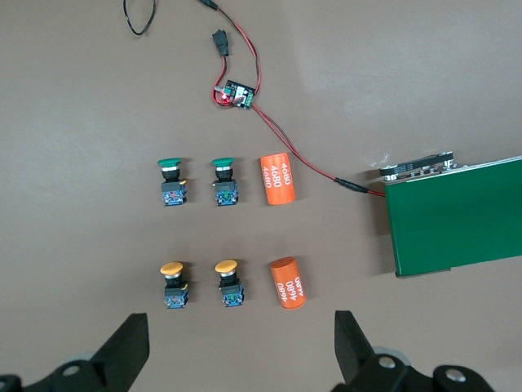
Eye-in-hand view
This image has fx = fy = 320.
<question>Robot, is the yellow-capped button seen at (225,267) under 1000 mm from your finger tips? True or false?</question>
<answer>True.</answer>
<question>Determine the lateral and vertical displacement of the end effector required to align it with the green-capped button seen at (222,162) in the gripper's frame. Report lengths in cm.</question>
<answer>6 cm to the left, then 9 cm up.</answer>
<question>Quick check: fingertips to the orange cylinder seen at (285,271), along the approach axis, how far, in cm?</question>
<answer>36 cm.</answer>
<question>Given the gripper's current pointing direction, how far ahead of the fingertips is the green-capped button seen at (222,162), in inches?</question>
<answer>14 in.</answer>
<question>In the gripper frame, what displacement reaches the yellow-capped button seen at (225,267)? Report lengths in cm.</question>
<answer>6 cm to the left, then 9 cm down, then 38 cm forward.</answer>
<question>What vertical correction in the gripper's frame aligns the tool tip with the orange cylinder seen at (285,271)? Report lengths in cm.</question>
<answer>9 cm down.</answer>
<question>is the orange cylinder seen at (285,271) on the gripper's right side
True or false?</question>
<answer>True.</answer>
